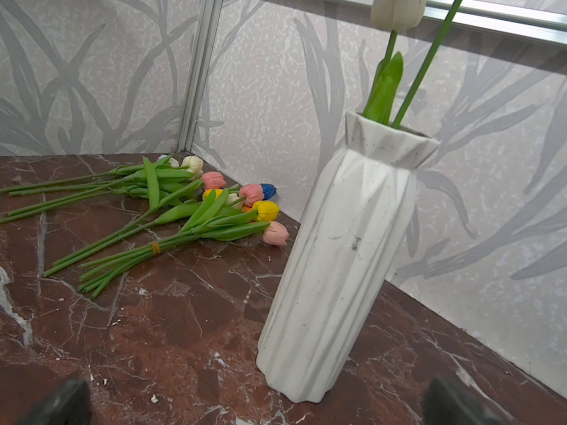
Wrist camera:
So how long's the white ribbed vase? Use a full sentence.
Along its longest axis, the white ribbed vase measures 236 millimeters.
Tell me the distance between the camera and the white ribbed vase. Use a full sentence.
Looking through the camera, the white ribbed vase is about 248 millimeters away.
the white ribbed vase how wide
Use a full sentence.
The estimated width of the white ribbed vase is 76 millimeters.
